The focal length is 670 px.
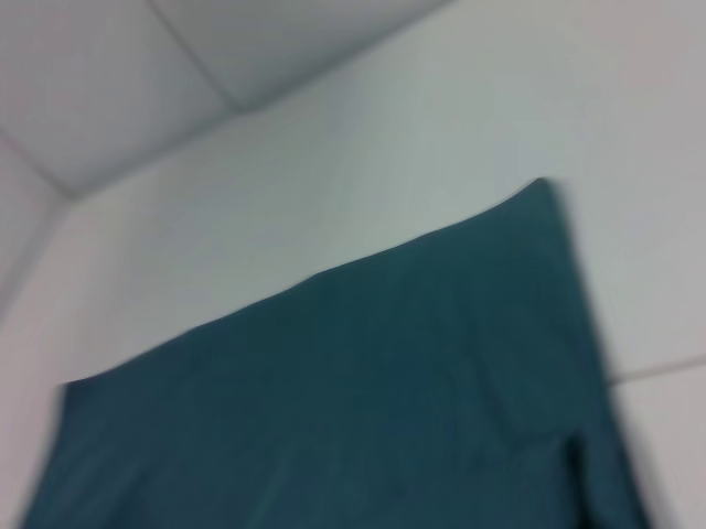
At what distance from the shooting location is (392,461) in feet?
1.305

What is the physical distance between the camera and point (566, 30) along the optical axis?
61.8 cm

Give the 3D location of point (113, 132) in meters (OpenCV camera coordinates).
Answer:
(-0.375, -0.204, 1.022)

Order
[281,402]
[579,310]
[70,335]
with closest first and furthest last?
[579,310], [281,402], [70,335]

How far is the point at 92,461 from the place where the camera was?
0.586m

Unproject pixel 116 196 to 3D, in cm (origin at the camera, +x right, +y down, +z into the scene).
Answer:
(-37.8, -10.9, 104.4)

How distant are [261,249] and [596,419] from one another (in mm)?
406

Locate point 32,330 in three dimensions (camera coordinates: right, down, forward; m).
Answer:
(-0.428, 0.083, 0.882)

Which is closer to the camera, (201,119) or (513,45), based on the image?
(513,45)

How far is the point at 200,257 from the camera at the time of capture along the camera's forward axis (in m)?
0.739

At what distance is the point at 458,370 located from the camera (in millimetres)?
415

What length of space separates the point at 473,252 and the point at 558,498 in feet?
0.654

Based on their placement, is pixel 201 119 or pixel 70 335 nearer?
pixel 70 335

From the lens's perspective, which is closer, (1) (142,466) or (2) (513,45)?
(1) (142,466)

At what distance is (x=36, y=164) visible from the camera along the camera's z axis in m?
1.066

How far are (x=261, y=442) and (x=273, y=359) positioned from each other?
7.6cm

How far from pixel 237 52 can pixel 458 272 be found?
557mm

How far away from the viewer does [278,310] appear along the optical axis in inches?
22.67

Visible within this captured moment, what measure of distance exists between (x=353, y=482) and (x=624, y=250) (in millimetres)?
215

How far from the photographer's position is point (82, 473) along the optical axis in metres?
0.583

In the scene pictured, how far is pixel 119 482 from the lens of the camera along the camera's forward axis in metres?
0.545

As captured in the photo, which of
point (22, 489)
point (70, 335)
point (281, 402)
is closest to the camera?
point (281, 402)

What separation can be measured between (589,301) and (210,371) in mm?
326
